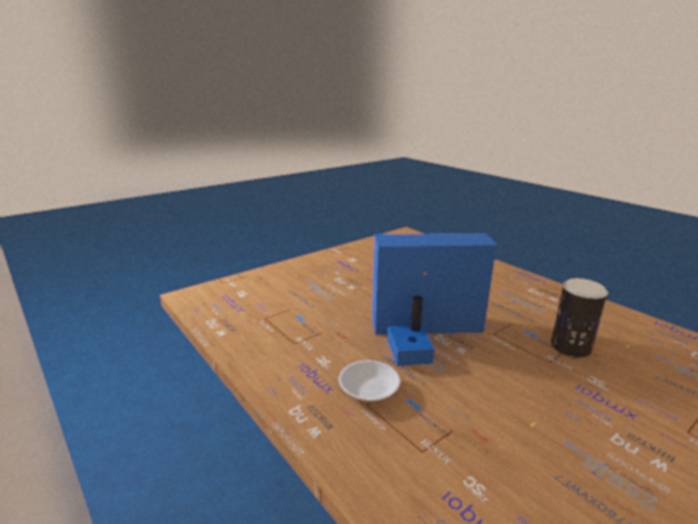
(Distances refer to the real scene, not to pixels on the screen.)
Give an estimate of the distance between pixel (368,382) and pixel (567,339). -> 0.344 meters.
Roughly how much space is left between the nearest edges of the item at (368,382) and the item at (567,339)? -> 0.294 meters.
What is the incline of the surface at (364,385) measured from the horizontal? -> 0°.
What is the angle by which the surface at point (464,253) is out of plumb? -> 2°.
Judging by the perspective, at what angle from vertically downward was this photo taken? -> 67°.
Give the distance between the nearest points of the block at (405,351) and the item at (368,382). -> 0.029 meters.
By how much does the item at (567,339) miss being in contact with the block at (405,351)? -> 0.218 meters.
